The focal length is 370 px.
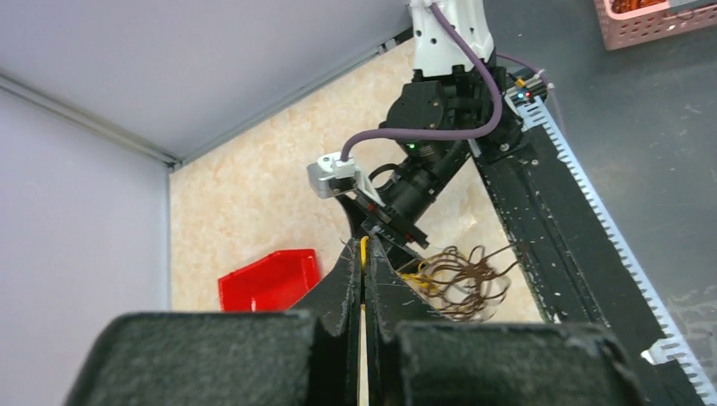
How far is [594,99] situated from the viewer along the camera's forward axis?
1.815 ft

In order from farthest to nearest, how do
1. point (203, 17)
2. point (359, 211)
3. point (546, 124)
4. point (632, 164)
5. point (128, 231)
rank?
point (128, 231) > point (203, 17) > point (546, 124) > point (632, 164) > point (359, 211)

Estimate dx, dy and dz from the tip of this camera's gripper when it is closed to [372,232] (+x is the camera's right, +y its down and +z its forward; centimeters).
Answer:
(0.8, 1.0, 22.0)

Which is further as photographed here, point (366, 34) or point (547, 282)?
point (366, 34)

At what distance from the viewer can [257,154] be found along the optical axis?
2.734 ft

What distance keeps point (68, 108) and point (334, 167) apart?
75.4 centimetres

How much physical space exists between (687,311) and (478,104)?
0.357m

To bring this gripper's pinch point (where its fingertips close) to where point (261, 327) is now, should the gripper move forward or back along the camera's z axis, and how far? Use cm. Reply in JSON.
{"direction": "back", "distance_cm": 11.6}

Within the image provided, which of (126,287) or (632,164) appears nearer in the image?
(632,164)

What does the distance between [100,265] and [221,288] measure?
0.291m

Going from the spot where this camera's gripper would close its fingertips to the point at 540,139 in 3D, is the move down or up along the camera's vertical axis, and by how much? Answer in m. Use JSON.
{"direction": "up", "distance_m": 0.119}

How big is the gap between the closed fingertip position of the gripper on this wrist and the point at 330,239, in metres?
0.539

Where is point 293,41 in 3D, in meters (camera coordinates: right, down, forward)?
(-0.152, -0.346, 0.781)

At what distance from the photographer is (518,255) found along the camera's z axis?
53.8 cm

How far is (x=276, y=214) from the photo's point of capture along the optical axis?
0.756 meters

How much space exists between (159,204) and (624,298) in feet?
3.207

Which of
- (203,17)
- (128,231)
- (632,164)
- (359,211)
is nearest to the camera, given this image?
(359,211)

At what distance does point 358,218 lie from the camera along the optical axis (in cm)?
44.5

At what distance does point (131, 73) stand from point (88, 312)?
18.98 inches

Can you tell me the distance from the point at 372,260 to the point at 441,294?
0.472 m

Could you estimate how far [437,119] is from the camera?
0.331 m

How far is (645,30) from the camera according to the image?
513 millimetres

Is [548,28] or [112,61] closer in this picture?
[548,28]

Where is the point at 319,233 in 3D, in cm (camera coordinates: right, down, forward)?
(-8.6, 5.7, 69.6)

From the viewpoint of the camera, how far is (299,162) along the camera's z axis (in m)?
0.772

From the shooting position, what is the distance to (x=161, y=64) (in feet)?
2.458

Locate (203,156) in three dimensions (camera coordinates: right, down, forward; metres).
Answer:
(-0.405, -0.116, 0.915)
